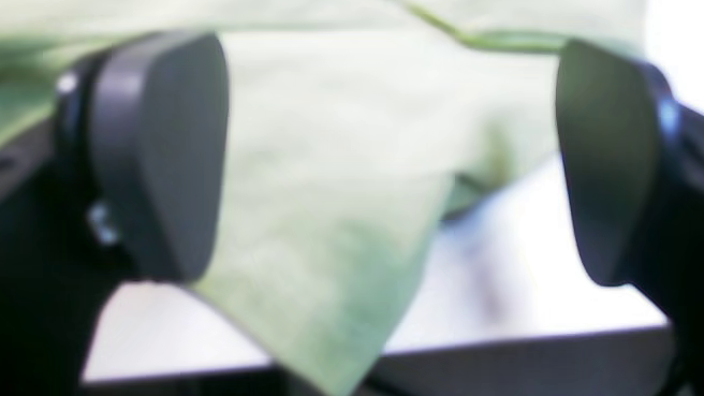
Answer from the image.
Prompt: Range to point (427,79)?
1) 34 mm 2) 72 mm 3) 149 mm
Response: 3

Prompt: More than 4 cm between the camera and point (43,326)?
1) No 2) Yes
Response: 2

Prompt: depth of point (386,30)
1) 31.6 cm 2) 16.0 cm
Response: 2

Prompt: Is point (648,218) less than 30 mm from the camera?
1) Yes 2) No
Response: 2

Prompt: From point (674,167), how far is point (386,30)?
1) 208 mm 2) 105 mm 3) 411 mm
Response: 2

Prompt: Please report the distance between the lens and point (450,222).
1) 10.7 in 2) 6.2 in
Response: 2

